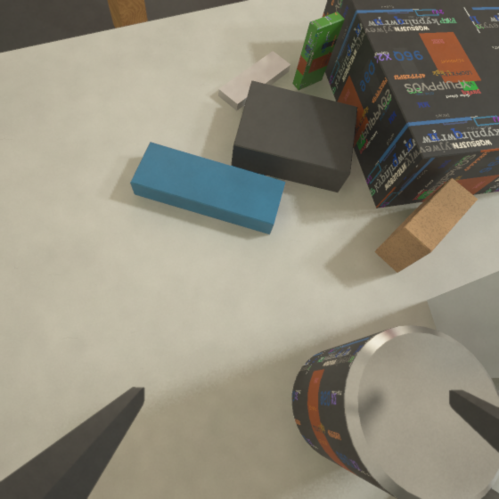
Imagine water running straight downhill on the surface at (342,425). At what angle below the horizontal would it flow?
approx. 90°

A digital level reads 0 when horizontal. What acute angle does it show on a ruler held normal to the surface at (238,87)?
approx. 90°

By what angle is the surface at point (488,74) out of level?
approx. 0°

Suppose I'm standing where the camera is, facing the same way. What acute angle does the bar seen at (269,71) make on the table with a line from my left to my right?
approx. 47°

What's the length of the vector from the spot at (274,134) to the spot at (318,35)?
approx. 4 inches

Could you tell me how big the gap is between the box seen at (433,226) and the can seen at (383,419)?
approx. 3 inches

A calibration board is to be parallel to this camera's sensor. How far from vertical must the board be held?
approx. 67°

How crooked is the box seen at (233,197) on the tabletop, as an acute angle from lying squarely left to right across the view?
approx. 15°

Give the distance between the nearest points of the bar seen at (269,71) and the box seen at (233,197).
approx. 3 inches

